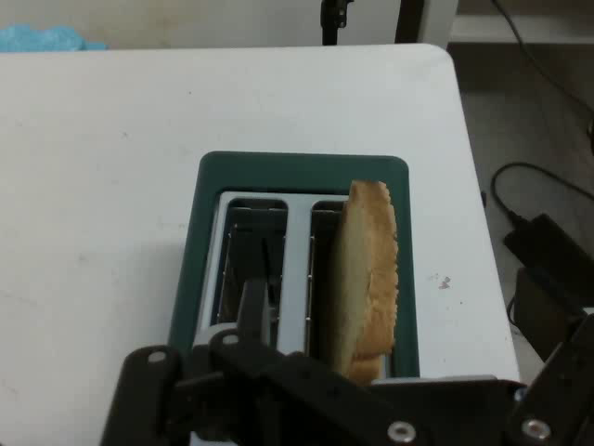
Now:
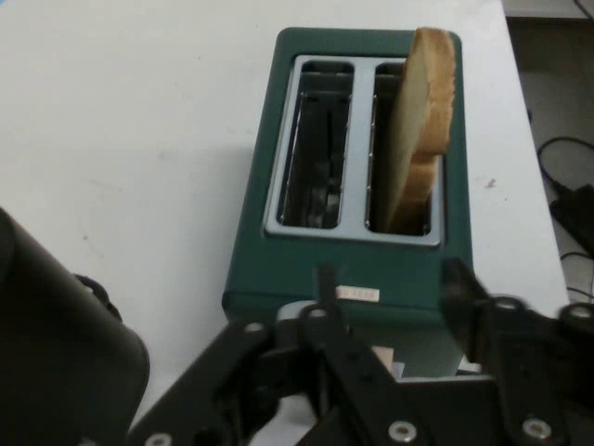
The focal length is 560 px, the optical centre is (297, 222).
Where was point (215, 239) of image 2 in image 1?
hidden
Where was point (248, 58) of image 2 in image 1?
[181, 132]
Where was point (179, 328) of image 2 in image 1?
out of view
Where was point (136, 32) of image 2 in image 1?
[56, 102]
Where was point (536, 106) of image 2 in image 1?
[491, 131]
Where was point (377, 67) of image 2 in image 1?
[313, 206]
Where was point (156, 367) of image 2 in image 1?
out of view
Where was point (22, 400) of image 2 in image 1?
out of view
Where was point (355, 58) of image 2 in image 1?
[287, 195]
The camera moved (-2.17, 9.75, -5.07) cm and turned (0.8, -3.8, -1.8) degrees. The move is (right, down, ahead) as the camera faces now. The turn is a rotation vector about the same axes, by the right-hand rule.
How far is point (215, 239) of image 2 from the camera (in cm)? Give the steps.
Match in image 1: hidden, so can't triangulate
Depth by eye ≈ 49.6 cm
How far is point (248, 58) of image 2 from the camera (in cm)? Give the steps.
Match in image 1: (181, 132)
Lens distortion: small
Without the rotation = (181, 132) rotated by (-0.8, 3.8, 1.8) degrees = (222, 138)
Shift in y = 138 − 58 = 80 px
Pixels from centre = 138 − 222 = -84 px
Depth = (focal length × move down − pixels from centre × move ahead) ÷ shift = (560 × 9.75 − (-84) × (-5.07)) ÷ 80 = (5460 − 425.88) ÷ 80 = 5034.12 ÷ 80 = 62.9 cm
